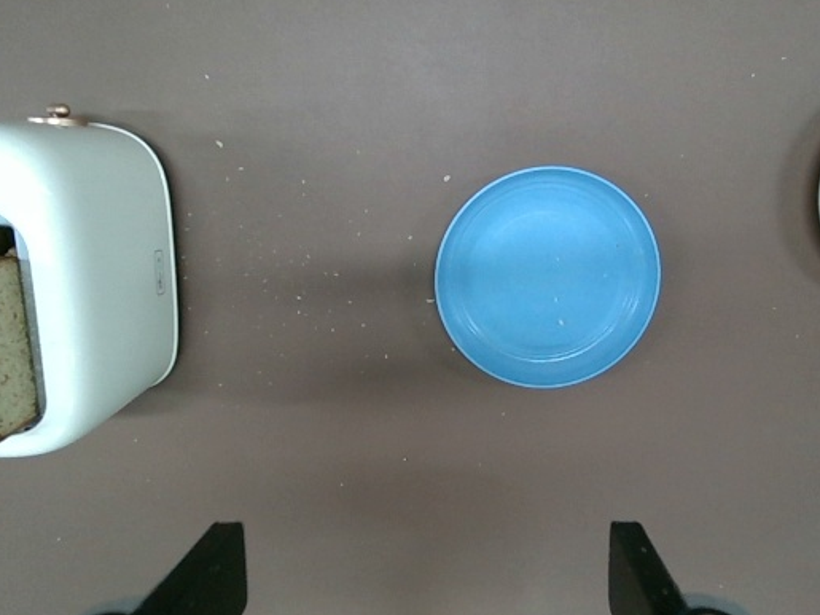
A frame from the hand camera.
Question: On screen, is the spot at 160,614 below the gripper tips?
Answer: Yes

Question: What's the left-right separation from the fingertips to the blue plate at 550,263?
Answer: 8.3 cm to the right

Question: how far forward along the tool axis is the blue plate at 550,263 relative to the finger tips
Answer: 40.1 cm

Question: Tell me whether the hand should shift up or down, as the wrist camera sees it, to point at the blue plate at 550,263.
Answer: Up

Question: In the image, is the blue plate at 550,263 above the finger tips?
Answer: Yes

